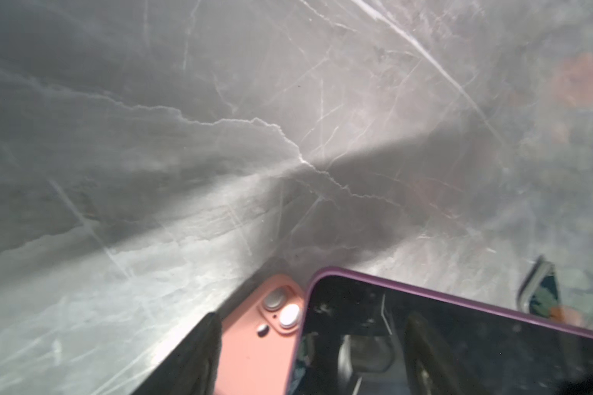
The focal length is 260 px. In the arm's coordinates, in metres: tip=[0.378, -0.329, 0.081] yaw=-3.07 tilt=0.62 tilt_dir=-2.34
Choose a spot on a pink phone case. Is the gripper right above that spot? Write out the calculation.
Pink phone case: at (330, 271)
Where the gripper would land: (258, 264)
Error right in the picture: about 0.018 m
Error up in the picture: about 0.011 m (measured parallel to the ground, though from here the point appears below the landing spot)
Picture right, in the arm's axes = (cos(yaw), sin(yaw)) = (cos(-3.07), sin(-3.07)) = (-0.997, -0.072)
Picture up, in the arm's axes = (-sin(yaw), cos(yaw)) = (0.072, -0.997)
Move = error right * picture right + error up * picture up = 0.018 * (-0.997, -0.072) + 0.011 * (0.072, -0.997) = (-0.017, -0.012) m
Goal = tip + move = (0.378, -0.329) + (-0.017, -0.012) = (0.361, -0.341) m
Distance to move = sqrt((-0.017)^2 + (-0.012)^2) = 0.021 m
Lined up (within 0.02 m)? 0.021 >= 0.02, so no
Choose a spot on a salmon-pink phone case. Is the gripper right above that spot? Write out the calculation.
Salmon-pink phone case: at (256, 362)
Where the gripper would land: (258, 264)
Error right in the picture: about -0.001 m
Error up in the picture: about -0.059 m
Picture right, in the arm's axes = (cos(yaw), sin(yaw)) = (cos(-3.07), sin(-3.07)) = (-0.997, -0.072)
Picture up, in the arm's axes = (-sin(yaw), cos(yaw)) = (0.072, -0.997)
Move = error right * picture right + error up * picture up = -0.001 * (-0.997, -0.072) + (-0.059) * (0.072, -0.997) = (-0.003, 0.059) m
Goal = tip + move = (0.378, -0.329) + (-0.003, 0.059) = (0.375, -0.270) m
Distance to move = sqrt((-0.003)^2 + 0.059^2) = 0.059 m
Lined up (within 0.02 m)? 0.059 >= 0.02, so no
